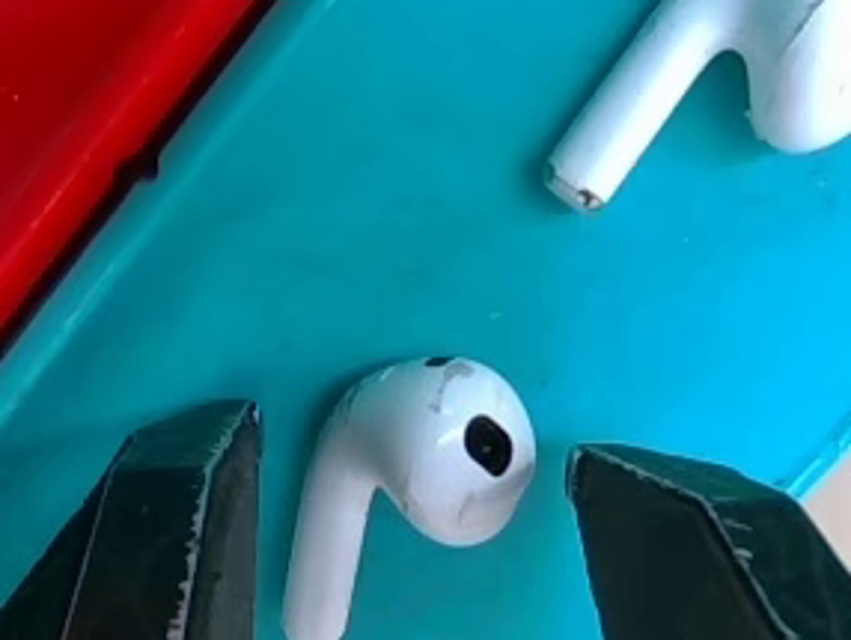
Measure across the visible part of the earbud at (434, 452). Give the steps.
Real size ≈ 2.4 cm
Endpoints: (292, 550), (517, 396)
Size in the image = √((517 - 292)² + (550 - 396)²) = 273 px
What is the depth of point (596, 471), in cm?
10.4
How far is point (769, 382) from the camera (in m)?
0.111
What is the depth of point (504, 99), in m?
0.097
